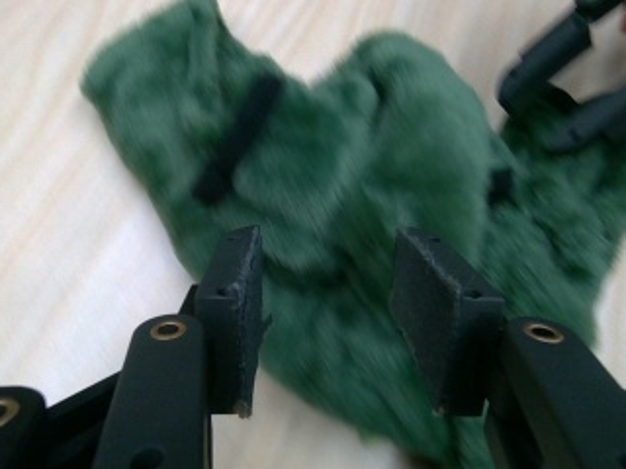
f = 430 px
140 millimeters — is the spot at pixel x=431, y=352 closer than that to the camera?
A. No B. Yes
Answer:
B
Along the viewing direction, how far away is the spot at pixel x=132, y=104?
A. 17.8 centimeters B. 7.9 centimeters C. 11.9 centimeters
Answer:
A
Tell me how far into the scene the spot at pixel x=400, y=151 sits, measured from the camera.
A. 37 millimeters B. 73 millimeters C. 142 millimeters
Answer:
C
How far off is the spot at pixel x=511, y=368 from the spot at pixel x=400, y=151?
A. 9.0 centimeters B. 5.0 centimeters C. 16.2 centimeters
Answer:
A
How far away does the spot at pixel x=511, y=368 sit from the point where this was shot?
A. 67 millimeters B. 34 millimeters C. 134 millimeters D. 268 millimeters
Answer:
A
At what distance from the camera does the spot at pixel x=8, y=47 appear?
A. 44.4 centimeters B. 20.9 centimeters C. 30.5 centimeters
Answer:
B
